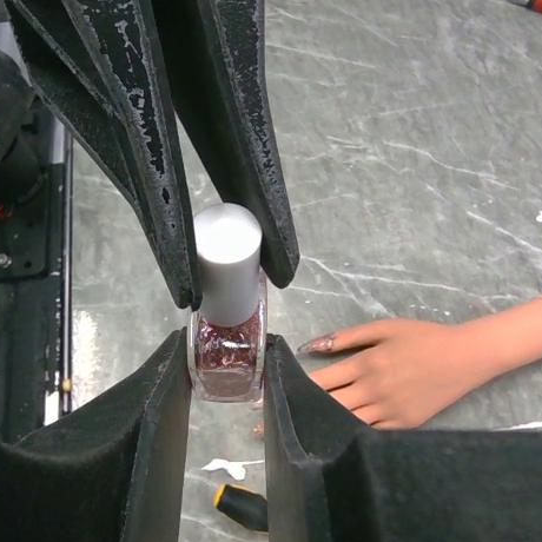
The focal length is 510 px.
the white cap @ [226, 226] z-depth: 10.8 centimeters.
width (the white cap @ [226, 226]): 1.3 centimeters.
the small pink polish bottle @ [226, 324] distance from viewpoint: 12.5 centimeters.
